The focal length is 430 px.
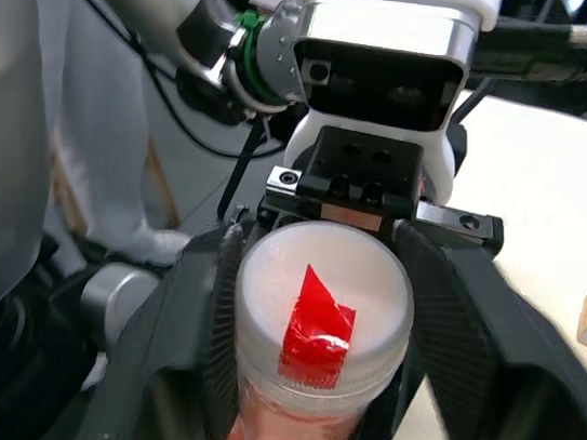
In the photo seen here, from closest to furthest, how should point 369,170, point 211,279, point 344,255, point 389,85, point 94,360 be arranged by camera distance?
point 211,279 < point 344,255 < point 389,85 < point 369,170 < point 94,360

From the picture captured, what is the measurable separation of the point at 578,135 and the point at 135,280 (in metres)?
0.547

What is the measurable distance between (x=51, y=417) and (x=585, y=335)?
430 mm

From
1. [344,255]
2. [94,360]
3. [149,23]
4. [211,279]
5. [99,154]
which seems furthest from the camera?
[99,154]

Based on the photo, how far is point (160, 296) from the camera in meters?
0.068

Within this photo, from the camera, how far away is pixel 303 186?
132 mm

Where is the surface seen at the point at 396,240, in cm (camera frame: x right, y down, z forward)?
(2.6, 0.5, 11.0)

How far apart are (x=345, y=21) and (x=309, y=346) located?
74 millimetres

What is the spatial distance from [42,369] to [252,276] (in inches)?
14.18

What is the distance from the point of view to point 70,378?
0.386 meters

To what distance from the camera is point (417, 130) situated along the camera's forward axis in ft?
0.441

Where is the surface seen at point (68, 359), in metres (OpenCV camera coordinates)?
(-0.207, 0.128, 0.387)

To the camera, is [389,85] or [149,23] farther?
[149,23]

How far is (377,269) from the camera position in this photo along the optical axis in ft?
0.296

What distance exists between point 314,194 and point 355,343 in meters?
0.059

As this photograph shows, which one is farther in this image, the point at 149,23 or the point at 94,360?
the point at 94,360

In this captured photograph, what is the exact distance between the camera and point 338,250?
0.095 metres

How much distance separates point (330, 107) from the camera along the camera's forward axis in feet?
0.451

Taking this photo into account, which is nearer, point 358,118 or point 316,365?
point 316,365

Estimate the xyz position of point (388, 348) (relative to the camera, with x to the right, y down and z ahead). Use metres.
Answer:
(0.018, 0.024, 0.082)

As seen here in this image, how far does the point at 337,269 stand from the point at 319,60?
2.23 inches

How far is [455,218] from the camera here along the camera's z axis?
0.139m

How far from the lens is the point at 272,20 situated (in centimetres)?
25.7
